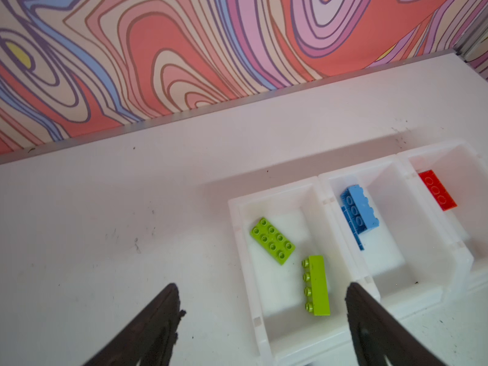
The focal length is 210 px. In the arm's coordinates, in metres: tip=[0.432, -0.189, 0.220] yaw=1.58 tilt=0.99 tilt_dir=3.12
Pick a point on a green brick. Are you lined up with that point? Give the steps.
Green brick: pixel (266, 234)
Spot straight below the gripper: (255, 302)
Offset right in the image ≈ 0.017 m
Offset up in the image ≈ 0.083 m
Image right, in the arm's axes = (cos(yaw), sin(yaw)) = (cos(1.58), sin(1.58)) = (-0.009, 1.000)
Image up, in the arm's axes = (-sin(yaw), cos(yaw)) = (-1.000, -0.009)
Move = offset right × image right + offset up × image up = 0.017 × (-0.009, 1.000) + 0.083 × (-1.000, -0.009) = (-0.083, 0.016) m
Goal = tip + move = (0.432, -0.189) + (-0.083, 0.016) = (0.349, -0.173) m
Length of the move = √((-0.083)² + 0.016²) = 0.085 m
Lined up (within 0.02 m)? 0.085 ≥ 0.02, so no
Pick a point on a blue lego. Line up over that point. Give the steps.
Blue lego: pixel (359, 215)
Spot straight below the gripper: (255, 302)
Offset right in the image ≈ 0.160 m
Offset up in the image ≈ 0.108 m
Image right, in the arm's axes = (cos(yaw), sin(yaw)) = (cos(1.58), sin(1.58)) = (-0.009, 1.000)
Image up, in the arm's axes = (-sin(yaw), cos(yaw)) = (-1.000, -0.009)
Move = offset right × image right + offset up × image up = 0.160 × (-0.009, 1.000) + 0.108 × (-1.000, -0.009) = (-0.109, 0.159) m
Goal = tip + move = (0.432, -0.189) + (-0.109, 0.159) = (0.323, -0.030) m
Length of the move = √((-0.109)² + 0.159²) = 0.193 m
Lined up already (within 0.02 m)? 0.193 ≥ 0.02, so no
